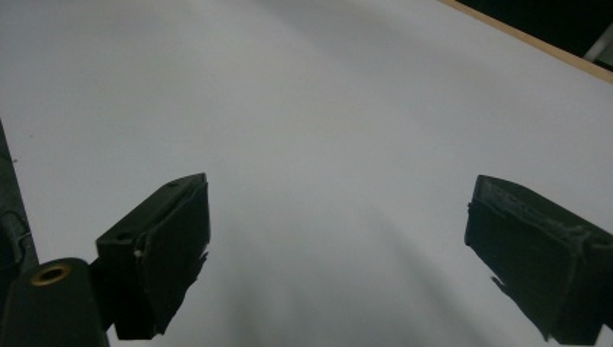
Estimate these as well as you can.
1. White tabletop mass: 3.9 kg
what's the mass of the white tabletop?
3.9 kg
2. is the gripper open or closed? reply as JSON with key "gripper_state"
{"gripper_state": "open"}
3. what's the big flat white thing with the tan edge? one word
table
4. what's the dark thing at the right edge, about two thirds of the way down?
a gripper finger
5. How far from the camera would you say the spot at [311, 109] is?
Around 24.9 centimetres
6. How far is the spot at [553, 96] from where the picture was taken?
Around 30.2 centimetres
